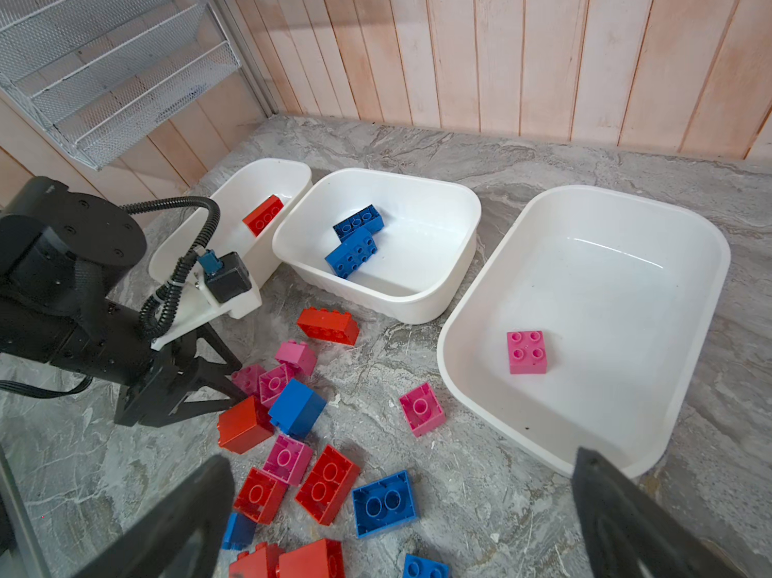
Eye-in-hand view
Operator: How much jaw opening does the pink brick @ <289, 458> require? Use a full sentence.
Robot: The real-world width of the pink brick @ <289, 458> is close to 3.9 centimetres.
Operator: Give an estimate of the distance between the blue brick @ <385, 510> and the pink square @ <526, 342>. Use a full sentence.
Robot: From the blue brick @ <385, 510> to the pink square @ <526, 342> it is 17.9 centimetres.
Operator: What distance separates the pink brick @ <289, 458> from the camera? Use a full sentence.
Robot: In camera coordinates, the pink brick @ <289, 458> has a depth of 31.3 centimetres.
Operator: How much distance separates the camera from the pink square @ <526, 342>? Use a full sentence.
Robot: The estimated depth of the pink square @ <526, 342> from the camera is 31.7 centimetres.
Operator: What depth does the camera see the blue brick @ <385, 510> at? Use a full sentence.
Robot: Seen from the camera, the blue brick @ <385, 510> lies at a depth of 27.7 centimetres.
